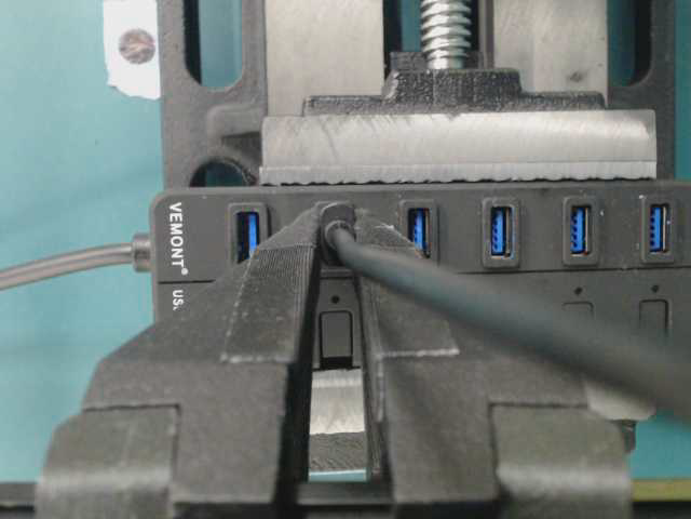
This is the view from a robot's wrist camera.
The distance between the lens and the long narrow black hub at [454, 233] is 0.172 metres.
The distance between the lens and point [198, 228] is 0.169 metres.
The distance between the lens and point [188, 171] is 0.172 metres.
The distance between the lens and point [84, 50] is 0.206 metres.
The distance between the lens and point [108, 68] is 0.202 metres.
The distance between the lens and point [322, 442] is 0.176 metres.
